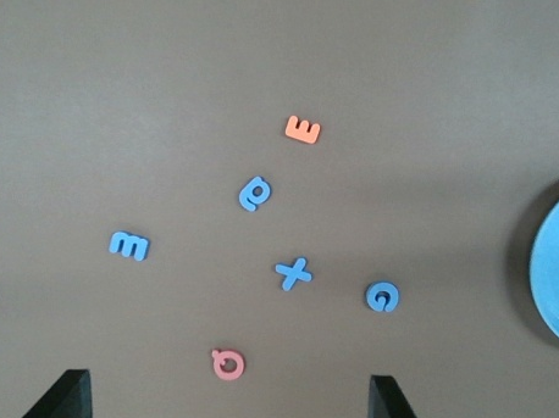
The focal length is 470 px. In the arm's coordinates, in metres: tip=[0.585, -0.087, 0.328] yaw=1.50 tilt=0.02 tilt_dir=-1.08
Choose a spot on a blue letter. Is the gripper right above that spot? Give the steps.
Blue letter: at (252, 200)
Spot straight below the gripper: (257, 246)
Gap right in the picture ≈ -0.003 m
Gap up in the picture ≈ 0.048 m
Picture right, in the arm's axes = (cos(yaw), sin(yaw)) = (cos(1.50), sin(1.50)) = (0.071, 0.997)
Picture up, in the arm's axes = (-sin(yaw), cos(yaw)) = (-0.997, 0.071)
Move = gap right · picture right + gap up · picture up = -0.003 · (0.071, 0.997) + 0.048 · (-0.997, 0.071) = (-0.048, 0.000) m
Goal = tip + move = (0.585, -0.087) + (-0.048, 0.000) = (0.537, -0.087) m
Length of the move = √((-0.048)² + 0.000²) = 0.048 m
Lined up (within 0.02 m)? 0.048 ≥ 0.02, so no
